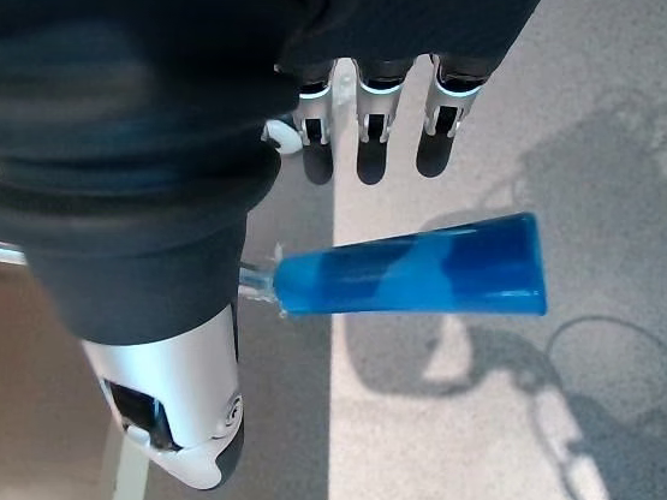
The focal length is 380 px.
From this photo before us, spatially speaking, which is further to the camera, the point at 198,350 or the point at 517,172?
the point at 517,172

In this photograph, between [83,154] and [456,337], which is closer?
[83,154]

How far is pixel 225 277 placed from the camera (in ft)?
0.283

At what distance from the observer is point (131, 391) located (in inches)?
3.58

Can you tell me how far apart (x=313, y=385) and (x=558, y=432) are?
0.908ft

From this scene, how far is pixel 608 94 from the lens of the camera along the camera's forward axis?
448 mm

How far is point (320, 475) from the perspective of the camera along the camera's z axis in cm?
45.7

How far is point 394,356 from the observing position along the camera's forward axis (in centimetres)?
46.6

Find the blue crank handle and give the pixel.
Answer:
[412,266]

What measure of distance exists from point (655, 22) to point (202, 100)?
2.004ft

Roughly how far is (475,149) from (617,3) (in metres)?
0.243

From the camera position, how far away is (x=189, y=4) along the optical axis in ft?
0.157

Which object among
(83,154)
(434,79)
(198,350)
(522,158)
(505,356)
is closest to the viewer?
(83,154)

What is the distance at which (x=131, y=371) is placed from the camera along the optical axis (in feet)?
0.288

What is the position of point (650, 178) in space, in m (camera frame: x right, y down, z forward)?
(0.338, -0.076, 0.406)

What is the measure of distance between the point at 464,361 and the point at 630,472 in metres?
0.169

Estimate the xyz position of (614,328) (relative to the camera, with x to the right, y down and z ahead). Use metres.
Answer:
(0.283, 0.079, 0.381)

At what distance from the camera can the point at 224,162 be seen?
0.220 feet
